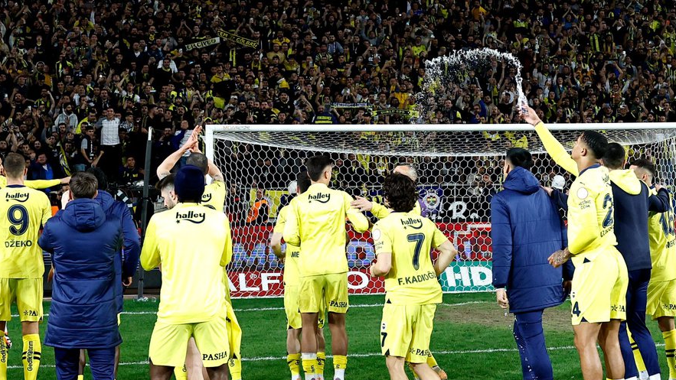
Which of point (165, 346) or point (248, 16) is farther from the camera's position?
point (248, 16)

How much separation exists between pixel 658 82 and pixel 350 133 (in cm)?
1379

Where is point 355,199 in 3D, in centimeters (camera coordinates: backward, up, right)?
(-1048, -9, 16)

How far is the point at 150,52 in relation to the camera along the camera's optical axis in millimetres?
29498

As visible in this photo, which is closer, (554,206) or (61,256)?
(61,256)

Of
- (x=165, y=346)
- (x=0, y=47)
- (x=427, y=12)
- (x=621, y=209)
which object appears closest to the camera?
(x=165, y=346)

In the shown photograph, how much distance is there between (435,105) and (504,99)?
1858 mm

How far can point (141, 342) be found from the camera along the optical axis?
15.1 metres

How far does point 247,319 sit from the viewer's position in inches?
692

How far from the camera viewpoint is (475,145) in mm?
21847

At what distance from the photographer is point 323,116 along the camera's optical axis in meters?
27.9

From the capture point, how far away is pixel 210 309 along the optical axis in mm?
8435

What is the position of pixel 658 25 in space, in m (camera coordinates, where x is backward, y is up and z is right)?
(-34.79, 5.15, 10.00)

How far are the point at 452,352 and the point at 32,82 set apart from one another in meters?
17.2

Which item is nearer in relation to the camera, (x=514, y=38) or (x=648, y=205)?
(x=648, y=205)

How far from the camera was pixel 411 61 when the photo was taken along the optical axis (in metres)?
31.5

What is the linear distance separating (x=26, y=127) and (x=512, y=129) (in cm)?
1210

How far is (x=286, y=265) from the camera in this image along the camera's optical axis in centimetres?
1140

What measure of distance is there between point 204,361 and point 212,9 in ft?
79.8

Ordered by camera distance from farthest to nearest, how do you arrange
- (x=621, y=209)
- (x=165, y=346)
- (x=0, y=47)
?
(x=0, y=47) → (x=621, y=209) → (x=165, y=346)

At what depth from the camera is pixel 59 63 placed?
28.5 m

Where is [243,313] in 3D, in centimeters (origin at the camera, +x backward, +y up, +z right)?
(-1834, -204, -157)

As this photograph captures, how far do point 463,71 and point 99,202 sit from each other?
943 inches
